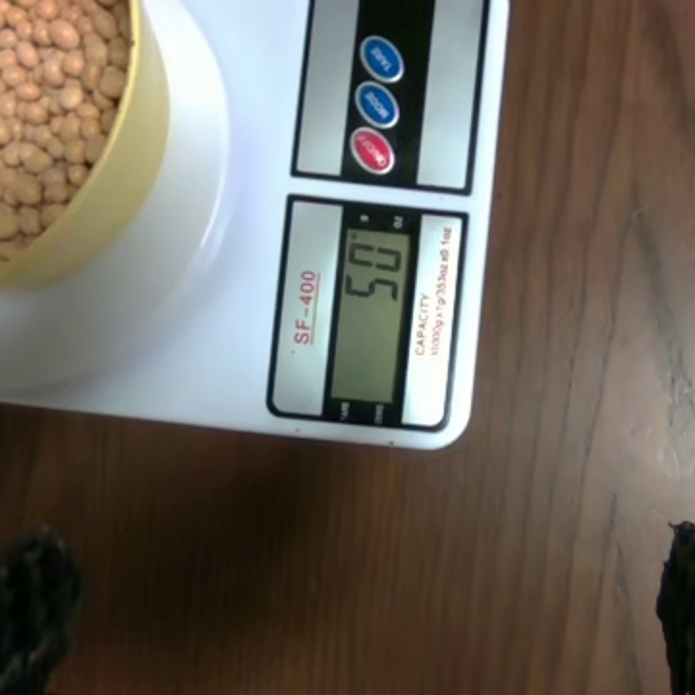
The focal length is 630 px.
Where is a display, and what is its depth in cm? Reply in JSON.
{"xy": [377, 250], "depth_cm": 19.6}
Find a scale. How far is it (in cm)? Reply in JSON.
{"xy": [269, 317], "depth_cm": 19.4}
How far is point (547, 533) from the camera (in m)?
0.201
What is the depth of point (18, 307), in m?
0.182
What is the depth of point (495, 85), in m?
0.201
